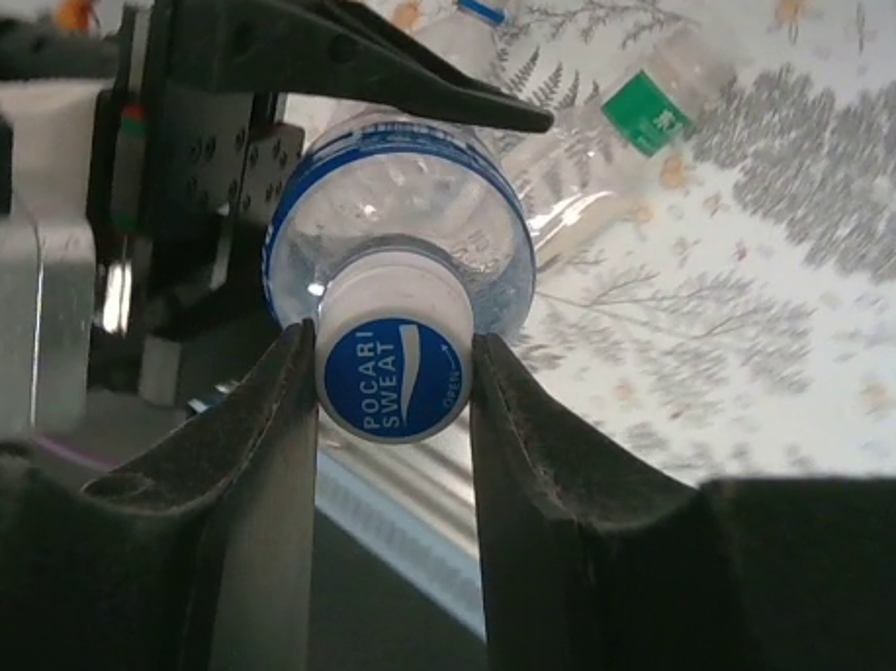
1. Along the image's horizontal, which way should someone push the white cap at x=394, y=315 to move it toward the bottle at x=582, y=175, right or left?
Right.
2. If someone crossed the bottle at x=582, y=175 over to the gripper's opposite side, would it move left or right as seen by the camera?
Left.
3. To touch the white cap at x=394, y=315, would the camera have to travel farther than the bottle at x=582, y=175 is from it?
No.
